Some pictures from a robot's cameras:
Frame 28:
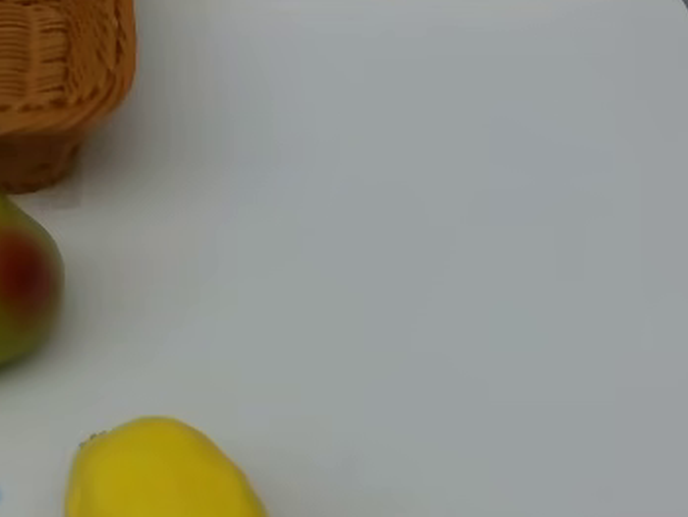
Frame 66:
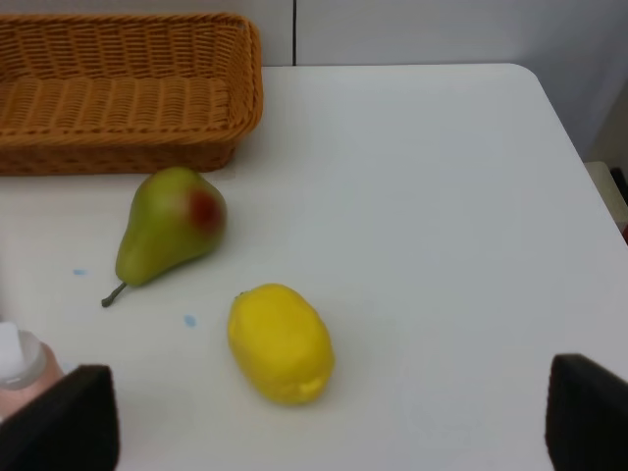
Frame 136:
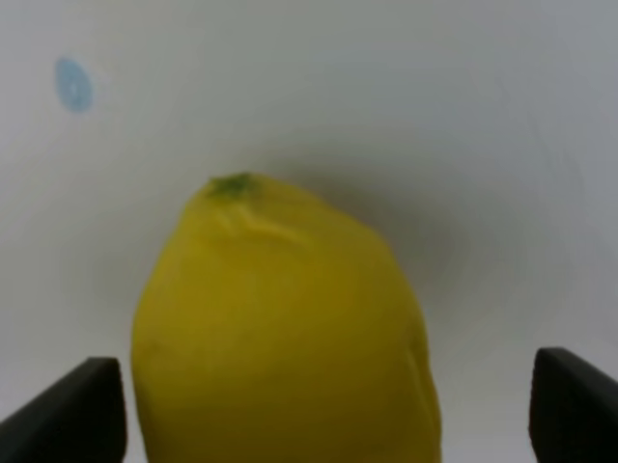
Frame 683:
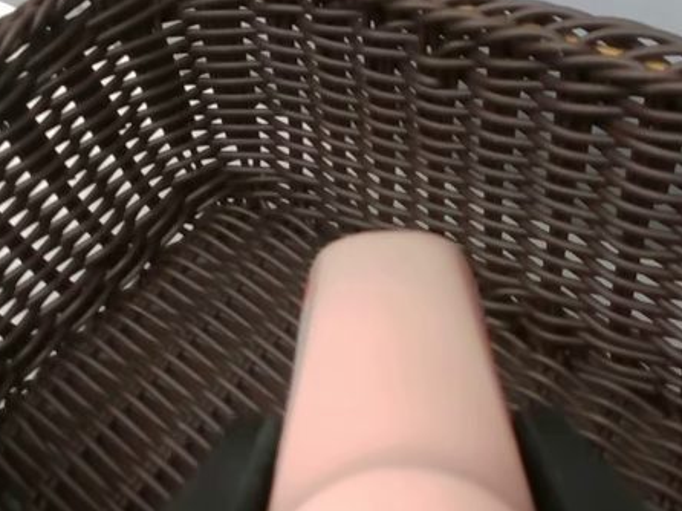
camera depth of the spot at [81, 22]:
27.9 cm.
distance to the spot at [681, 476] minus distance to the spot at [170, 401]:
-4.1 cm.
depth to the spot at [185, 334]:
29.9 cm.
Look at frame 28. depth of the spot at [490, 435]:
46.5 cm.
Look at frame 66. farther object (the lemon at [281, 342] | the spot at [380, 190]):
The spot at [380, 190].
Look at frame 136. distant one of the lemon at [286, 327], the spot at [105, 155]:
The spot at [105, 155].
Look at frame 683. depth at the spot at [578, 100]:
22.1 cm.
